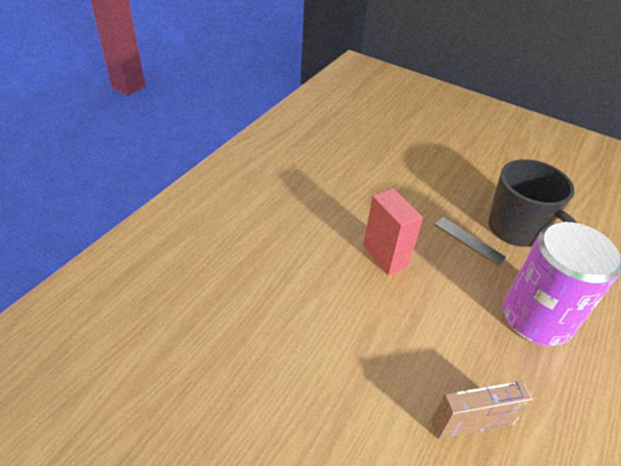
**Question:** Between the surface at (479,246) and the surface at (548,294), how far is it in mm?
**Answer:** Approx. 145 mm

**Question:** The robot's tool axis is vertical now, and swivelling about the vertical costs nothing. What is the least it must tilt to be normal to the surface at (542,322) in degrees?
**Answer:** Approx. 90 deg

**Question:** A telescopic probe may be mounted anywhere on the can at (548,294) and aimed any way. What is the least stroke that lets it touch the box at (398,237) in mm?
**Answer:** Approx. 108 mm

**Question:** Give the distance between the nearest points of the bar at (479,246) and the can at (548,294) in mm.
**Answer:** Approx. 38 mm

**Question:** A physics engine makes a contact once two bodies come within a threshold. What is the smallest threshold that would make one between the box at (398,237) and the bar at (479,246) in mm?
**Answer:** Approx. 72 mm

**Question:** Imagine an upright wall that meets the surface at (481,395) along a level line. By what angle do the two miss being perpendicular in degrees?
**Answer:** Approx. 0 deg

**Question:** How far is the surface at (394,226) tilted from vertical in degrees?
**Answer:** Approx. 1 deg

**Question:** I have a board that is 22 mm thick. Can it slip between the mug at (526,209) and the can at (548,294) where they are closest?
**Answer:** Yes

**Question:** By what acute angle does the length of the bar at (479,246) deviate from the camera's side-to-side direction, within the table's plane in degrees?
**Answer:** Approx. 45 deg

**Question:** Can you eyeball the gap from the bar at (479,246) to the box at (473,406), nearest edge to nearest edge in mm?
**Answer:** Approx. 177 mm

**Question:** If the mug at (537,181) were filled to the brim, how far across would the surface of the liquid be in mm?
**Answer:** Approx. 74 mm

